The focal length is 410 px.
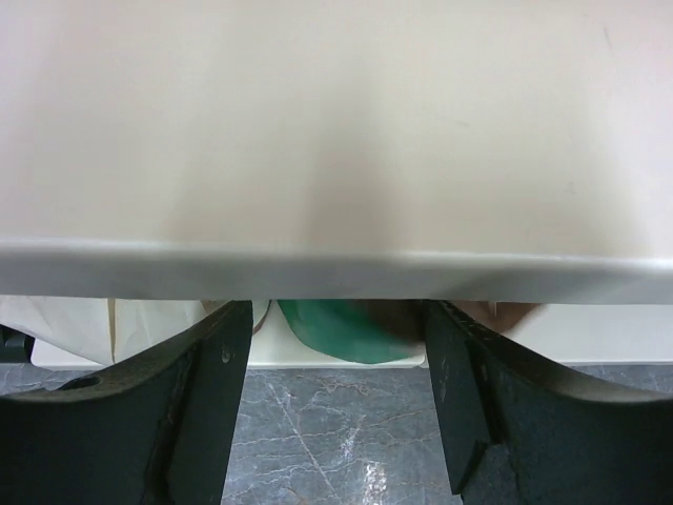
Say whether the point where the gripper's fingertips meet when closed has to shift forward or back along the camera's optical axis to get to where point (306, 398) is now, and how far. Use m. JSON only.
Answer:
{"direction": "forward", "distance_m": 0.119}

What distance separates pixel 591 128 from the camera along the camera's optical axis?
7.3cm

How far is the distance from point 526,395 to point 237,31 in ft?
0.26

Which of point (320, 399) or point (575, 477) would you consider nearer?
point (575, 477)

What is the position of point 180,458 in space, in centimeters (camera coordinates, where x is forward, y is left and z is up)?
(8.4, 3.4, -4.2)

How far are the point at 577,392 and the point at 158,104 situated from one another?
0.266 feet

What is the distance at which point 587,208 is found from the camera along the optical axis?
0.222 feet

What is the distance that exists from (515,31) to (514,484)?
0.278 ft

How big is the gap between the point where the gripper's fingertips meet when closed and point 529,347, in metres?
0.18

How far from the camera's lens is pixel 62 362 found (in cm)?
22.6

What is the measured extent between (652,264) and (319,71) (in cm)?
6.4

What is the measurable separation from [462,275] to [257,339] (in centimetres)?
20.0

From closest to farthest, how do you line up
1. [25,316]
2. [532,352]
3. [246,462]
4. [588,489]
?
[588,489] → [532,352] → [25,316] → [246,462]

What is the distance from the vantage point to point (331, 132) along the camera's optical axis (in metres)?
0.07

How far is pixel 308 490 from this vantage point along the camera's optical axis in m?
0.25

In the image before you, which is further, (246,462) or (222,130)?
(246,462)

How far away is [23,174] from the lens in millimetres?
63

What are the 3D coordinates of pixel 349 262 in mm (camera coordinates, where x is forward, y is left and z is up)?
(63, -1, -1)

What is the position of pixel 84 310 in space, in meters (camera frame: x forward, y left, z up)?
(0.130, 0.082, -0.018)

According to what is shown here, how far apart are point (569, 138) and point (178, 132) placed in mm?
67

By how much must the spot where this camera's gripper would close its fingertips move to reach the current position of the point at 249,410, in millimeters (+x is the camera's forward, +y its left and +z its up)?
(111, 57, -80)

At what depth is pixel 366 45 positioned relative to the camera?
7.5 cm

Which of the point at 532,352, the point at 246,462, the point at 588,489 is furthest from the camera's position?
the point at 246,462

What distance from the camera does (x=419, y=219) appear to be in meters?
0.07

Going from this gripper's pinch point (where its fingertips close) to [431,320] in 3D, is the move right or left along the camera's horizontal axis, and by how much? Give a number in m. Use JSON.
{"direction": "right", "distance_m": 0.031}

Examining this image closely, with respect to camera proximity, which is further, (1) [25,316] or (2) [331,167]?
(1) [25,316]

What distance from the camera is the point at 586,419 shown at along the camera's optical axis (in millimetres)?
49
